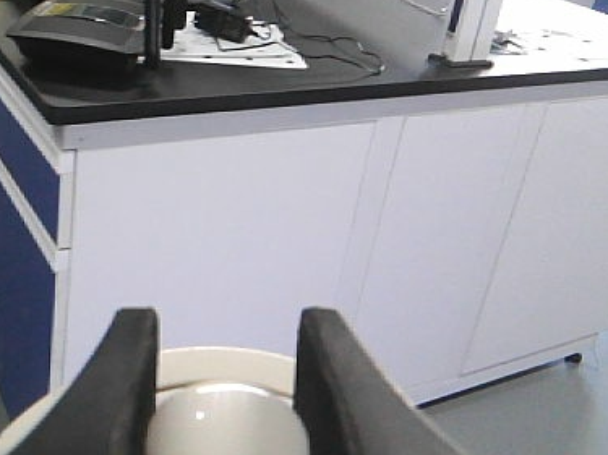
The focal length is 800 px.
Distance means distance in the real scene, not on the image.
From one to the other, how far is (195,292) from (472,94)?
57.2cm

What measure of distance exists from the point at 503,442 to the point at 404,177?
702 millimetres

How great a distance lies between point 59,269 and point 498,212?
0.875m

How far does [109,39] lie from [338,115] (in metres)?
0.371

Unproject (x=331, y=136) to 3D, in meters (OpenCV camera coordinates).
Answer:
(0.043, -0.141, 1.248)

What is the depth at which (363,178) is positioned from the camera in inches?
52.73

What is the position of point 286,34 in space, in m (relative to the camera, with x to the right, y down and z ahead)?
(-0.030, -0.338, 1.391)

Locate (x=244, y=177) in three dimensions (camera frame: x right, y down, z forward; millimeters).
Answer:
(-89, -74, 1190)

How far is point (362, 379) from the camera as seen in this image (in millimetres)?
99

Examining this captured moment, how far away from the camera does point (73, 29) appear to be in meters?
1.058

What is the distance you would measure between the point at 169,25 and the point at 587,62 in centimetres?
83.8

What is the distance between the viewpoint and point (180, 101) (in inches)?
41.18

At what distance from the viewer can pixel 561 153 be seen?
1.611 metres

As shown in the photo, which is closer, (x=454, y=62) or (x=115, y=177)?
(x=115, y=177)

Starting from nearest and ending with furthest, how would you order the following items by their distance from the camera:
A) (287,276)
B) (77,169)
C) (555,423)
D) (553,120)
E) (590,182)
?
(77,169)
(287,276)
(553,120)
(590,182)
(555,423)

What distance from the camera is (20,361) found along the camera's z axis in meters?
1.349

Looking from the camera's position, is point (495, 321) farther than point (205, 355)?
Yes

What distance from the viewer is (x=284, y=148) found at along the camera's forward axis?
47.46 inches

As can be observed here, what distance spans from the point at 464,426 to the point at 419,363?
19.5 centimetres

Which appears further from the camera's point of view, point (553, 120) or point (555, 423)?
point (555, 423)

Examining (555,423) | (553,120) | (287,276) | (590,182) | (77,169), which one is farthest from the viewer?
(555,423)

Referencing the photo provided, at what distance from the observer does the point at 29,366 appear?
128.7cm

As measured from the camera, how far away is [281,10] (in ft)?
5.073
